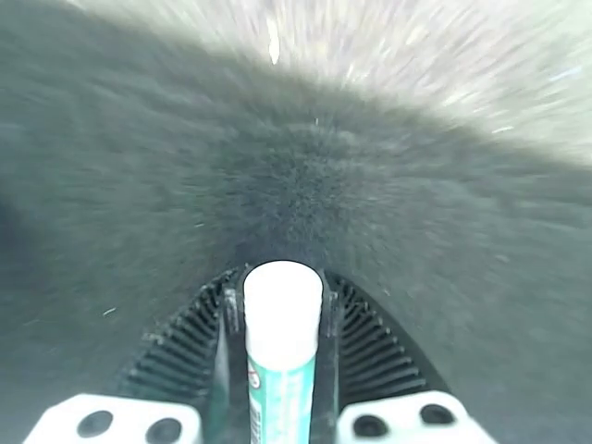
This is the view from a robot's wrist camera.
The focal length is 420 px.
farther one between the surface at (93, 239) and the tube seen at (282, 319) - The surface at (93, 239).
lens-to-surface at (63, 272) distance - 0.155 m.
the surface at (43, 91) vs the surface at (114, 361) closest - The surface at (43, 91).
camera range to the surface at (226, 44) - 0.114 m.
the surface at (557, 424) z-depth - 0.188 m.
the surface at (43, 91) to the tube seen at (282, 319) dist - 0.095 m.
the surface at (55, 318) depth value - 0.165 m.
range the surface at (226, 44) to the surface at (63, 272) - 0.103 m.
